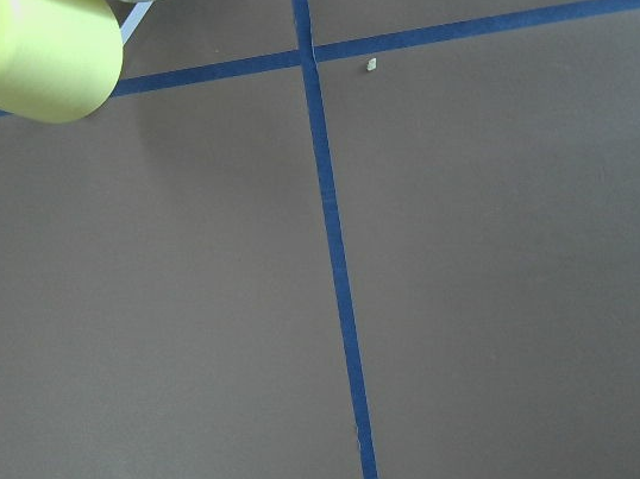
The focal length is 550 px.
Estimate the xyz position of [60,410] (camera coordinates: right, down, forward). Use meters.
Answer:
(-0.184, 0.122, 0.389)

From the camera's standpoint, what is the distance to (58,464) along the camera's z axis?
0.40 m

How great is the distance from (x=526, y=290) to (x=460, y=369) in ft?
0.22

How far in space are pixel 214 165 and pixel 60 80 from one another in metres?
0.13

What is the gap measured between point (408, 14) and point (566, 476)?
1.062 feet

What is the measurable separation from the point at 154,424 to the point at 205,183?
0.572ft

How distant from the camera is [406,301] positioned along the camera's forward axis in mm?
368

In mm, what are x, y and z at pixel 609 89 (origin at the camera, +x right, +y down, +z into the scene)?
(179, -93, 344)

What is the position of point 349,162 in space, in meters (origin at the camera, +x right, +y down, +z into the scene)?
(0.019, -0.050, 0.357)

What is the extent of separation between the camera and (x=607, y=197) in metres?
0.35

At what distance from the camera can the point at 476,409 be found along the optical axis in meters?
0.38

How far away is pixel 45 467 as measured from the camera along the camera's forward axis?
0.40 m

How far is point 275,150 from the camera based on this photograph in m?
0.36

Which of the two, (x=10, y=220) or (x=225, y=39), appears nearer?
(x=225, y=39)

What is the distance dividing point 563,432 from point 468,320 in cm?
10.1

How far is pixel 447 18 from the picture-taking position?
34.2cm

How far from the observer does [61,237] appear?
1.218ft

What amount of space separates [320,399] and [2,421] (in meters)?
0.23

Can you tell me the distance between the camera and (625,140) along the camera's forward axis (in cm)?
34.8

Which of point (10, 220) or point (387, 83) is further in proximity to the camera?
point (10, 220)
